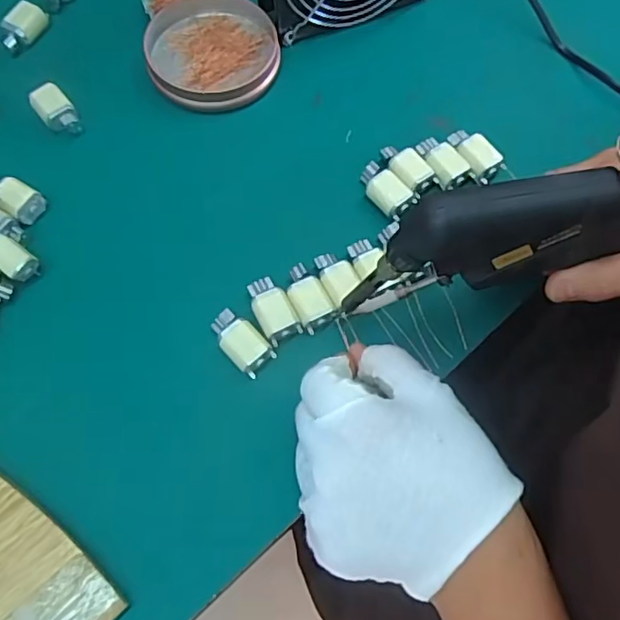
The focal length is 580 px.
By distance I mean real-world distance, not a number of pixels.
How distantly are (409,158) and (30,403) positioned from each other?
261mm

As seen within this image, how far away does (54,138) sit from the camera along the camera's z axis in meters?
0.38

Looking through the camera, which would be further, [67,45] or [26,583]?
[67,45]

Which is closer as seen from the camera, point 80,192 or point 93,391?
point 93,391

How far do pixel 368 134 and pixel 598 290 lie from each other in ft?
0.58

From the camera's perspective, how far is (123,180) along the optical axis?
37.2cm

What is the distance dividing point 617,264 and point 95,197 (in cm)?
30.1

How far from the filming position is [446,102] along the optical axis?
1.311 feet

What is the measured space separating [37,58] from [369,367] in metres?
0.31

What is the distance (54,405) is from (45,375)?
0.059 feet

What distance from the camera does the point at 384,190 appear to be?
0.35m

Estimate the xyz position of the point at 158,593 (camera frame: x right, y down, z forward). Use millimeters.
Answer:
(-72, 135, 280)

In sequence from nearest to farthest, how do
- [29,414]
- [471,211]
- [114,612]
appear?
[471,211]
[114,612]
[29,414]

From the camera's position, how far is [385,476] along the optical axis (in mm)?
242

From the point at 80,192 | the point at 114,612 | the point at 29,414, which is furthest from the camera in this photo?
the point at 80,192

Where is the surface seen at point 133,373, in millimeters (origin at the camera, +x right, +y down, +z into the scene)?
(-99, 36, 329)

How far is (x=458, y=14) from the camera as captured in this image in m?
0.43

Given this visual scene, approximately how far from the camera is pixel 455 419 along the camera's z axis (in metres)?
0.27

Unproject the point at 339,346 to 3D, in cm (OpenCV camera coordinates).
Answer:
(1.7, 2.0, 32.7)

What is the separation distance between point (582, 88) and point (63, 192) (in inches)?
13.91

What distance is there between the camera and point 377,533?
0.25 m

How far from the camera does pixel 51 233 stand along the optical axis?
1.151 feet
